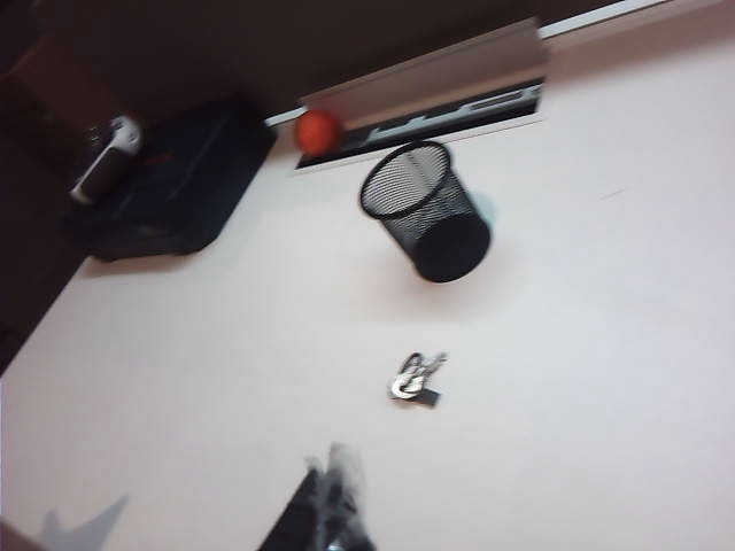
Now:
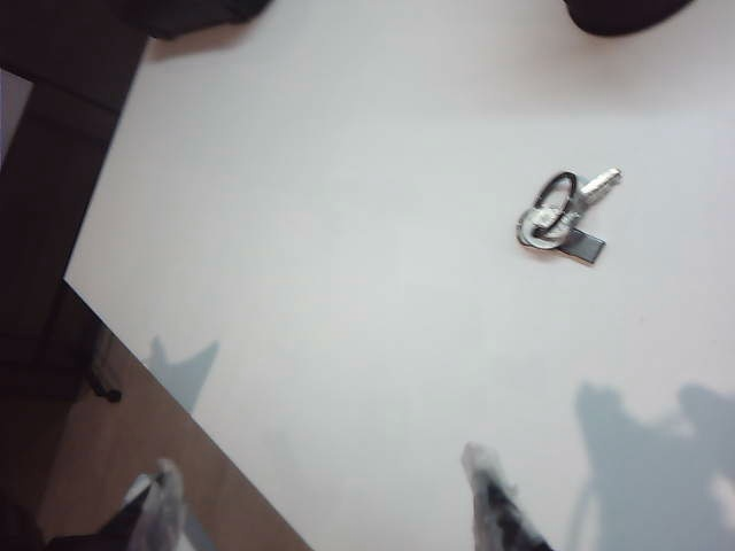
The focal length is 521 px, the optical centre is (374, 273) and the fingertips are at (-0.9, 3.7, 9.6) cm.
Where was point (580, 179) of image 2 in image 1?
[424, 357]
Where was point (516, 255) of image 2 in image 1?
[386, 405]
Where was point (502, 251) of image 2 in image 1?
[378, 403]
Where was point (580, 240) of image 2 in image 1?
[427, 393]
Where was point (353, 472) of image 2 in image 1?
out of view
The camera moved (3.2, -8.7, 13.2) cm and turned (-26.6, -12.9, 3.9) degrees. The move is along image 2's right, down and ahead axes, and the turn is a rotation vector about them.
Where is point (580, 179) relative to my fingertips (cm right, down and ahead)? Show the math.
Match in image 1: (424, 357)
Lens distortion: small
Without the rotation = (424, 357) rotated by (26.6, 12.9, -3.9) degrees = (551, 98)
Shift in y = 98 - 179 = -81 px
Pixels from centre = 98 - 273 = -175 px
Depth = (focal length × move down - pixels from centre × move ahead) / shift = (521 × (-8.7) - (-175) × 13.2) / (-81) = (-4532.7 - (-2310)) / (-81) = -2222.7 / (-81) = 27.4 cm
Right of the camera = (x - centre x) × depth / focal length = (580 - 374) × 27.4 / 521 = 10.8 cm
Down from the camera = (y - centre y) × depth / focal length = (179 - 273) × 27.4 / 521 = -4.9 cm
Offset = (right, down, depth) - fingertips = (10.8, -4.9, 27.4) - (-0.9, 3.7, 9.6) = (11.7, -8.6, 17.8) cm
Would the fingertips close on that exact spot? no
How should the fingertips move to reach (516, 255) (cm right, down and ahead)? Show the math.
Match in image 1: (386, 405)
Lens distortion: small
Without the rotation = (386, 405) rotated by (26.6, 12.9, -3.9) degrees = (508, 153)
Shift in y = 153 - 255 = -102 px
Pixels from centre = 153 - 273 = -120 px
Depth = (focal length × move down - pixels from centre × move ahead) / shift = (521 × (-8.7) - (-120) × 13.2) / (-102) = (-4532.7 - (-1584)) / (-102) = -2948.7 / (-102) = 28.9 cm
Right of the camera = (x - centre x) × depth / focal length = (516 - 374) × 28.9 / 521 = 7.9 cm
Down from the camera = (y - centre y) × depth / focal length = (255 - 273) × 28.9 / 521 = -1.0 cm
Offset = (right, down, depth) - fingertips = (7.9, -1.0, 28.9) - (-0.9, 3.7, 9.6) = (8.8, -4.7, 19.3) cm
Would the fingertips close on that exact spot? no
